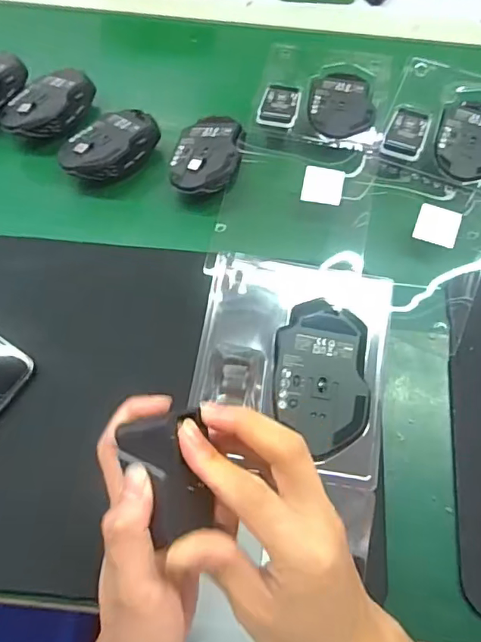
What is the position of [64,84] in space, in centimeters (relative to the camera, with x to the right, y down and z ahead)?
(-20.0, -27.1, 55.5)

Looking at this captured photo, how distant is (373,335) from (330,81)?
13.08 inches

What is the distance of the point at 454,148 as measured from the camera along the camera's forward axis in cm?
52.4

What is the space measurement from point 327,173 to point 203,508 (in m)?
0.362

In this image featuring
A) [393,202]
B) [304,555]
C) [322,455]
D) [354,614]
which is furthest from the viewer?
[393,202]

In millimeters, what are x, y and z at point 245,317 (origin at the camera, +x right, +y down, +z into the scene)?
(5, -4, 424)

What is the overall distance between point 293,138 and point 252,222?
4.29 inches

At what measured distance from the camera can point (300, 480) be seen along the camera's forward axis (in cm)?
26.5

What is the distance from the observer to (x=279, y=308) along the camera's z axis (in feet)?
1.394

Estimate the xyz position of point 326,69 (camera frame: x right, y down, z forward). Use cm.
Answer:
(10.6, -30.7, 57.9)

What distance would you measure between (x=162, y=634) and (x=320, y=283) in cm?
27.4

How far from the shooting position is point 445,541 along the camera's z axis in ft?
1.379

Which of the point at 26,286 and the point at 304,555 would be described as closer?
the point at 304,555

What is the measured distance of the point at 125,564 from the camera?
25.7 cm

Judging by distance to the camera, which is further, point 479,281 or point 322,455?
point 479,281

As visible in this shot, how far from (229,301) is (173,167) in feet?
0.600

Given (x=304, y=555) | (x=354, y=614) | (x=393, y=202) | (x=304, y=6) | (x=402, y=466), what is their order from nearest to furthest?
(x=304, y=555), (x=354, y=614), (x=402, y=466), (x=393, y=202), (x=304, y=6)

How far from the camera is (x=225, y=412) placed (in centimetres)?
28.0

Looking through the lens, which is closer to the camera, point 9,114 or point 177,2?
point 9,114

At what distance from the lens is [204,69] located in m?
0.784

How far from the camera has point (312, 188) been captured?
1.671ft

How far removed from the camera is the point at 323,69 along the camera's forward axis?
0.580 m

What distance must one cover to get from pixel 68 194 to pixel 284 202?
0.821 feet
